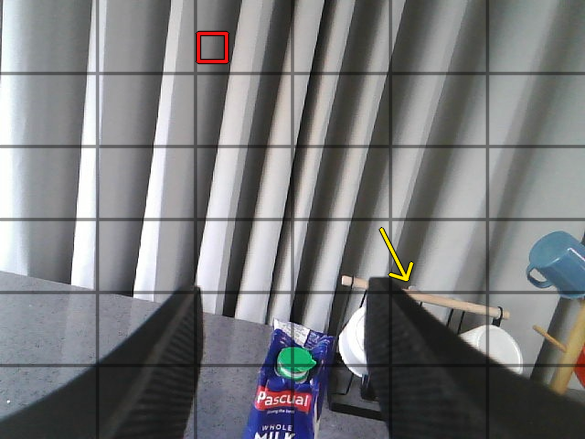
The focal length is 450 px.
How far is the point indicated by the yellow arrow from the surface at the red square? Around 20.9 inches
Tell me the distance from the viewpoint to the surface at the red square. Around 29.6 inches
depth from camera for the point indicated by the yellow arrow Around 32.5 inches
